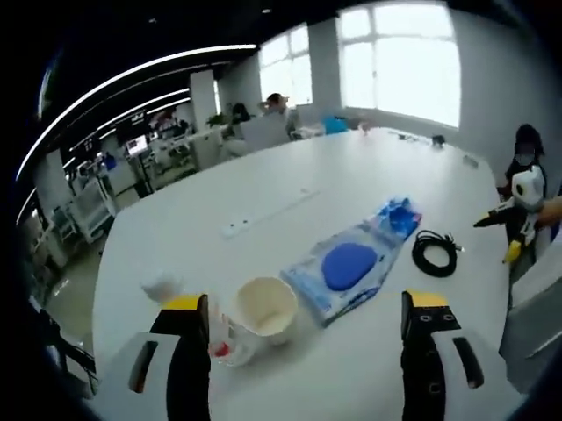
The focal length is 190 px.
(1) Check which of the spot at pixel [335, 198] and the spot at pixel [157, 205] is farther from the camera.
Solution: spot at pixel [157, 205]
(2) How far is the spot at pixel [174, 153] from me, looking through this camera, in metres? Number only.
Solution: 3.36
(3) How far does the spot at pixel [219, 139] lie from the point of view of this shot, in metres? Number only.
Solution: 2.58
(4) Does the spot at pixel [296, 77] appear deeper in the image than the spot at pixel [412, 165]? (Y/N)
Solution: Y
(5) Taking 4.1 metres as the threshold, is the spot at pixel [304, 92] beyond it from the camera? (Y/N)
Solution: N
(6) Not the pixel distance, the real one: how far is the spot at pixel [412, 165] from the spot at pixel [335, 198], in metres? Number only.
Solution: 0.49
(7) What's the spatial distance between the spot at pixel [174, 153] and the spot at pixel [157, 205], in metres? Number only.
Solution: 3.85
